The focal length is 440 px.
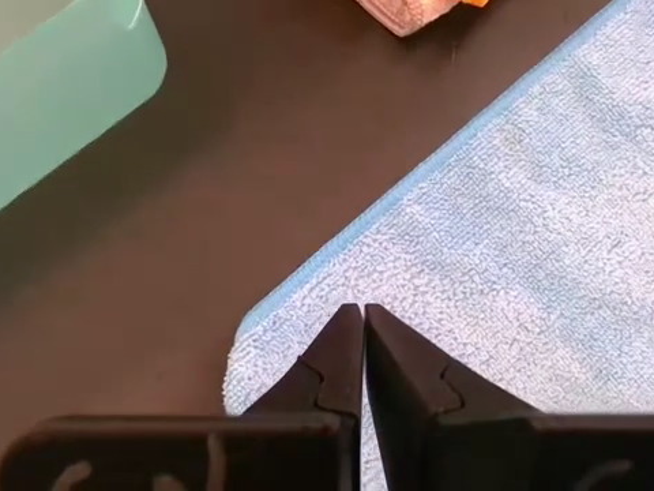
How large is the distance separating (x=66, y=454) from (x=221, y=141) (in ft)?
0.534

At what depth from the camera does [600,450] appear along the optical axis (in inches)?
1.40

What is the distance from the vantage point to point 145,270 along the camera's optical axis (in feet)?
0.588

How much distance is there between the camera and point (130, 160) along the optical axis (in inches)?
7.24

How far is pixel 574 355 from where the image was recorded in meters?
0.171

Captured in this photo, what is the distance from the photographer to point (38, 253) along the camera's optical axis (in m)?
0.181

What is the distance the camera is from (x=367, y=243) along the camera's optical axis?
17.8 cm

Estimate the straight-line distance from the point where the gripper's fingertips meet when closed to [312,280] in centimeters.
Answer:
6.9

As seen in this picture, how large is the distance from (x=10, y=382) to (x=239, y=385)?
95 millimetres

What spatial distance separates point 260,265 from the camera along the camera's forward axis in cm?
17.9

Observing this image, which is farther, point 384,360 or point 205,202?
point 205,202

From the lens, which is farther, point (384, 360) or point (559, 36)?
point (559, 36)

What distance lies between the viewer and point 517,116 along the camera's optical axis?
182mm

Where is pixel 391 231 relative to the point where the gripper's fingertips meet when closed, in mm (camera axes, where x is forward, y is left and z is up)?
(68, -17, 26)

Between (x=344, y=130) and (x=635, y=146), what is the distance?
119 millimetres

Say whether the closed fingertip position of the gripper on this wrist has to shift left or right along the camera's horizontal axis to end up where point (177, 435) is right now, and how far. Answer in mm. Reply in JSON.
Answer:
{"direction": "left", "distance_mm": 21}

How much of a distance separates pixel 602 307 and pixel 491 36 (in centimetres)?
12.1

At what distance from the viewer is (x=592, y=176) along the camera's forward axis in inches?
7.04

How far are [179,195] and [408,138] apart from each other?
0.098 meters

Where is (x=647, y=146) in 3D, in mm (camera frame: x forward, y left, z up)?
(180, -131, 40)

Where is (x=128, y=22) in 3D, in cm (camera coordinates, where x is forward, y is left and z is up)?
(14.1, 6.4, 7.2)

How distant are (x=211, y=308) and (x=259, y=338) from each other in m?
0.023

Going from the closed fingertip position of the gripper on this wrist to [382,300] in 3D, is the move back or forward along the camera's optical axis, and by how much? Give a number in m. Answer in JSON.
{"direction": "forward", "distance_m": 0.066}

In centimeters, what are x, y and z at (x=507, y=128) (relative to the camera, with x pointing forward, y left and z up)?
(18.2, -7.4, 4.8)

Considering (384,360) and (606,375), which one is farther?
(606,375)
